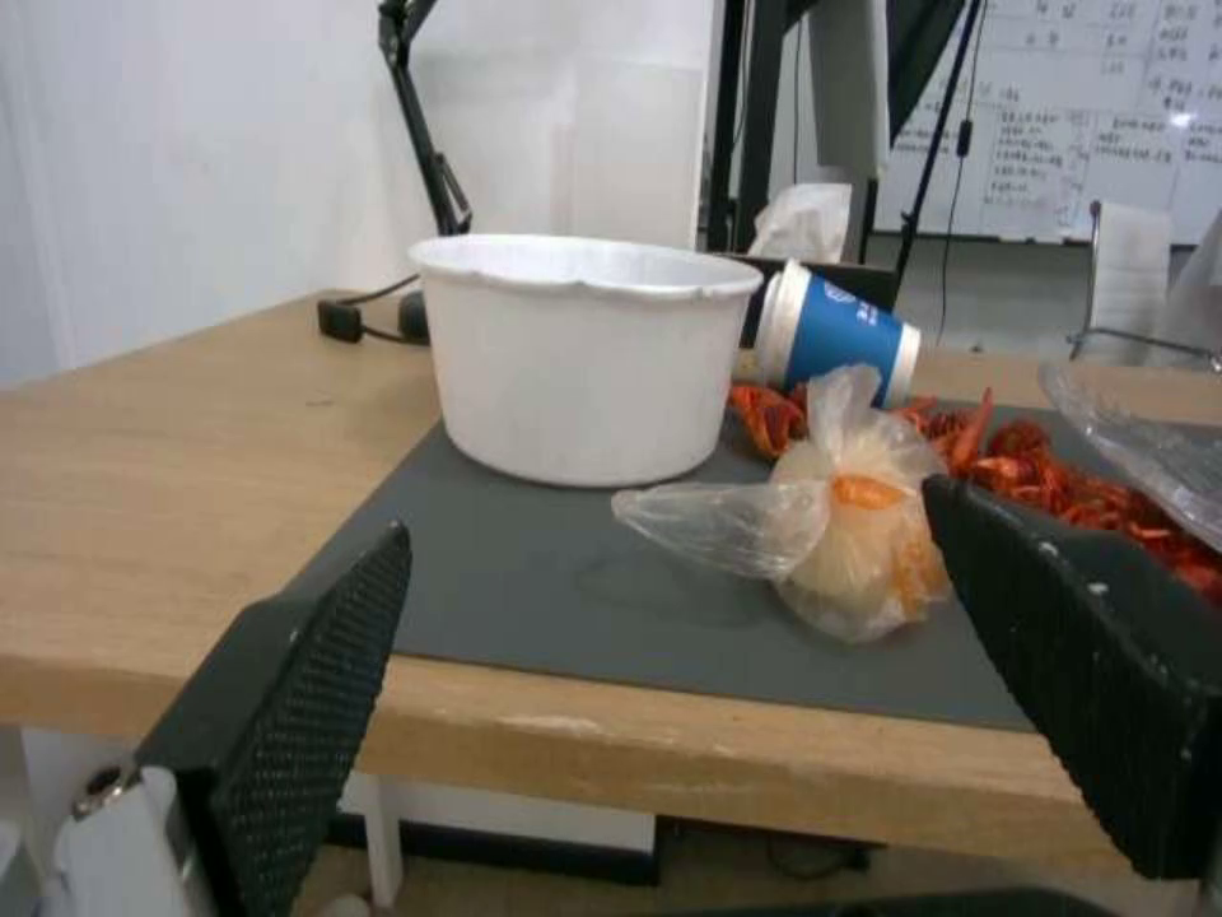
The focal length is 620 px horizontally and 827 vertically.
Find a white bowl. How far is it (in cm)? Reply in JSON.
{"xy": [579, 350], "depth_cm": 32.9}
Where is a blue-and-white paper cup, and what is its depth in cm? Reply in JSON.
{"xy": [835, 334], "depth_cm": 51.0}
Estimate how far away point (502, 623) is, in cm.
25.6
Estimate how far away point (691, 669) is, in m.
0.24
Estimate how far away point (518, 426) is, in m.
0.35
